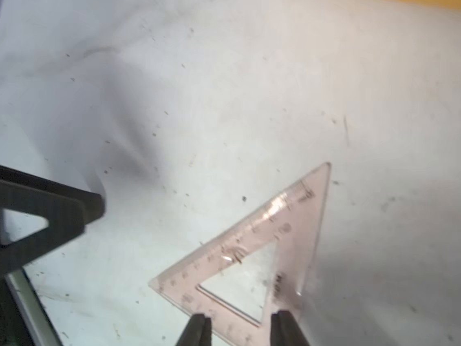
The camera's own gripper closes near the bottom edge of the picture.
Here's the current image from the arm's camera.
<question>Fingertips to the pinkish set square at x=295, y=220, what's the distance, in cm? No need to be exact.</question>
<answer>5 cm.</answer>
